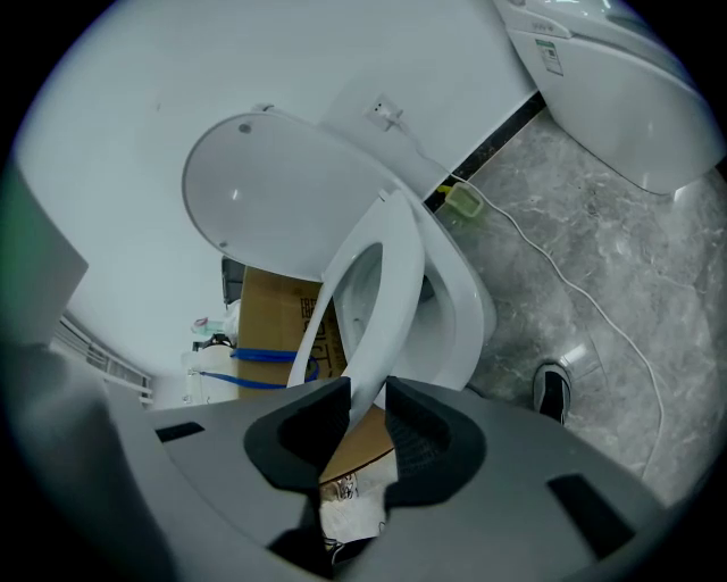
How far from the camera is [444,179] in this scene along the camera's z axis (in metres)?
0.599

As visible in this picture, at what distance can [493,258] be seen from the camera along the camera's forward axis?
0.523m

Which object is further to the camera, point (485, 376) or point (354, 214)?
point (485, 376)

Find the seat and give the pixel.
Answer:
(379, 272)

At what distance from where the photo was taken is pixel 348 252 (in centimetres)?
42.8

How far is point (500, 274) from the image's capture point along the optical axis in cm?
50.0

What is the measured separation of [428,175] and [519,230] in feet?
1.282

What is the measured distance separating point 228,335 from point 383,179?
751 millimetres

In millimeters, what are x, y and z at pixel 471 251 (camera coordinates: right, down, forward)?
(402, -150, 589)

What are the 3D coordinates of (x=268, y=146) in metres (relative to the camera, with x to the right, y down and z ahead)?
(-0.171, -0.253, 0.222)

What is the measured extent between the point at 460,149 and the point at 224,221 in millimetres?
804

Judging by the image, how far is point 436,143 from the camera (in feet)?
1.549

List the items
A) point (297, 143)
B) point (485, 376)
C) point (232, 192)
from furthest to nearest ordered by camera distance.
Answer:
point (485, 376), point (232, 192), point (297, 143)

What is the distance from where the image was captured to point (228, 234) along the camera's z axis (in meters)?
0.342

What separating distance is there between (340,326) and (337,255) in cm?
20.1

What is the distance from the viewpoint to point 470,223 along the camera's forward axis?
1.965 ft

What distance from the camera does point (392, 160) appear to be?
0.506 metres

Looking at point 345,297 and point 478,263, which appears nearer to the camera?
point 345,297

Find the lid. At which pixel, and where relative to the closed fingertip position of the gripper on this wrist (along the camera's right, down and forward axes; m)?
[274,192], offset (-0.180, -0.253, 0.190)

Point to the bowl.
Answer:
(459, 319)
